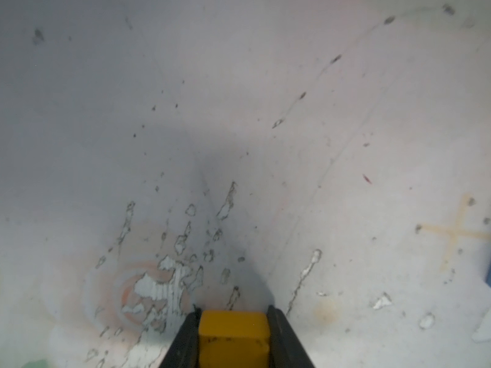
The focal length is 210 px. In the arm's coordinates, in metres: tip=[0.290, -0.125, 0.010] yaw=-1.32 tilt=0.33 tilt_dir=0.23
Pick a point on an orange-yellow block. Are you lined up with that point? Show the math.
Orange-yellow block: at (234, 334)
Where the gripper would land: (233, 312)
Gap right in the picture ≈ 0.000 m
Gap up in the picture ≈ 0.004 m
Picture right, in the arm's axes = (cos(yaw), sin(yaw)) = (cos(-1.32), sin(-1.32)) = (0.248, -0.969)
Picture up, in the arm's axes = (-sin(yaw), cos(yaw)) = (0.969, 0.248)
Move = gap right × picture right + gap up × picture up = 0.000 × (0.248, -0.969) + 0.004 × (0.969, 0.248) = (0.004, 0.001) m
New position = tip + move = (0.290, -0.125) + (0.004, 0.001) = (0.294, -0.124) m
Distance to move = √(0.004² + 0.001²) = 0.004 m
Lined up (within 0.02 m)? 0.004 < 0.02, so yes
